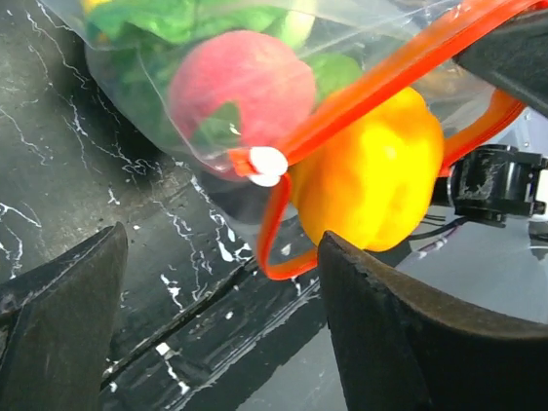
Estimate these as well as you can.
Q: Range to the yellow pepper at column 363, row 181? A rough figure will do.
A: 7 inches
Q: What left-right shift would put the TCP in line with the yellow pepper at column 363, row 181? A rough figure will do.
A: 2 inches right
